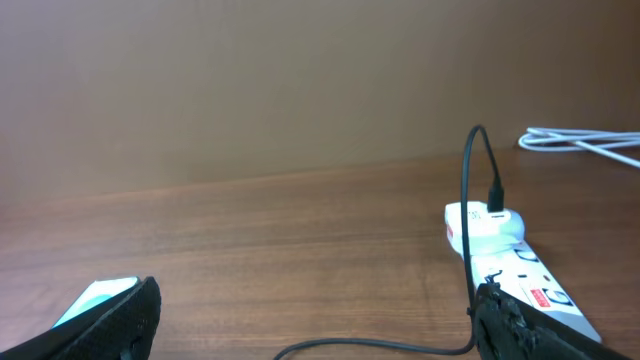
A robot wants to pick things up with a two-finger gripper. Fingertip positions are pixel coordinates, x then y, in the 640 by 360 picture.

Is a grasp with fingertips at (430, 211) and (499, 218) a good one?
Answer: No

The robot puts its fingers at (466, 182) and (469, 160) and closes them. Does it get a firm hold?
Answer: No

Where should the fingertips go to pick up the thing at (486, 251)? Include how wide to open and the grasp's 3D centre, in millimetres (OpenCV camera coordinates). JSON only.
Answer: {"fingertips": [[452, 172], [537, 182]], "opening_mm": 69, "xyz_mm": [158, -2, 291]}

